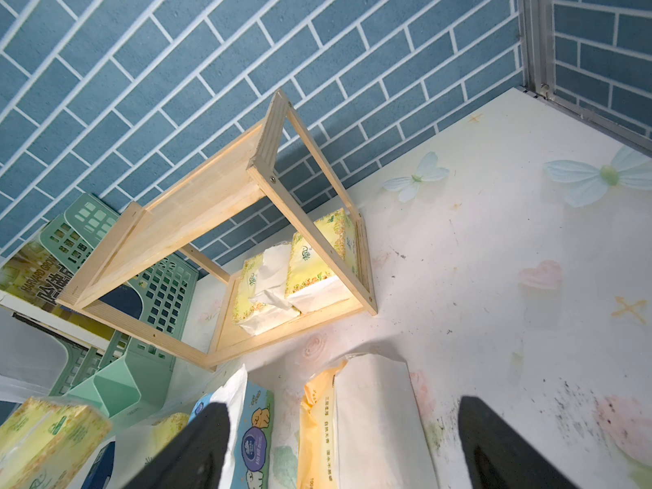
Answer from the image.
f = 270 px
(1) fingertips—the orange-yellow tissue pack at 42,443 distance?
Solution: roughly 32.6 centimeters
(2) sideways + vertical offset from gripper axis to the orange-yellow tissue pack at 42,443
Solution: 26.7 centimeters left / 16.6 centimeters down
